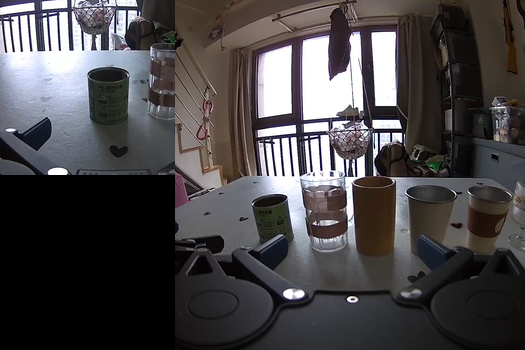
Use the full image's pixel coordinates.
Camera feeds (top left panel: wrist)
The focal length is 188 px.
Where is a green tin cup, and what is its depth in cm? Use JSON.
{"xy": [108, 95], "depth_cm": 29.9}
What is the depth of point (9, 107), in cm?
35.6
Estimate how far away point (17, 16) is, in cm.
206.2
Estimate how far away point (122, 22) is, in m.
2.144
